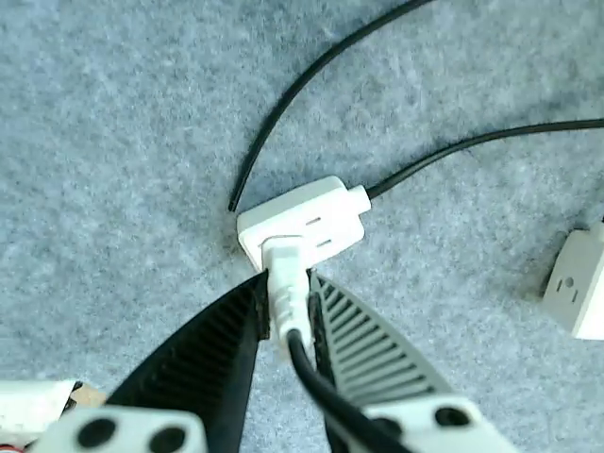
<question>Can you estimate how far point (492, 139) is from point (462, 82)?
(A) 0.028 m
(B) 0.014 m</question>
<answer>(A) 0.028 m</answer>
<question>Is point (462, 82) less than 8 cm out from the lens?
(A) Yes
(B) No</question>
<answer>(B) No</answer>
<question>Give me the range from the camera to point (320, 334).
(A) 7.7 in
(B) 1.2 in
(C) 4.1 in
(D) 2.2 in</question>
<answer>(C) 4.1 in</answer>
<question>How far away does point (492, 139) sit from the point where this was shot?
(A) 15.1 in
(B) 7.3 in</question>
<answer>(B) 7.3 in</answer>
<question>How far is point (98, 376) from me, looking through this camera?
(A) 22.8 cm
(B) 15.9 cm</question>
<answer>(A) 22.8 cm</answer>
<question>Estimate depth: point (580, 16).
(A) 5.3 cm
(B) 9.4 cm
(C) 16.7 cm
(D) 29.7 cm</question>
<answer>(C) 16.7 cm</answer>
